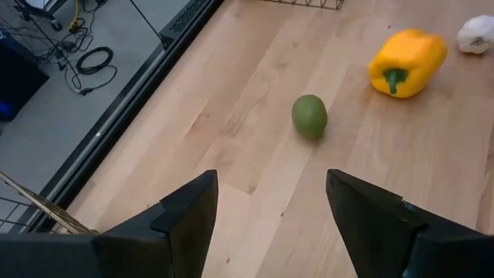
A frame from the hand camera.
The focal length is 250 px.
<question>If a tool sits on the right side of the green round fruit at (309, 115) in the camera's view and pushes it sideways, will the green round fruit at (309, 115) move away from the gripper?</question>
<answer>No.</answer>
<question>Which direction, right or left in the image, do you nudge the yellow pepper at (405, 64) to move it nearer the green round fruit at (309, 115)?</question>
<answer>Left.</answer>
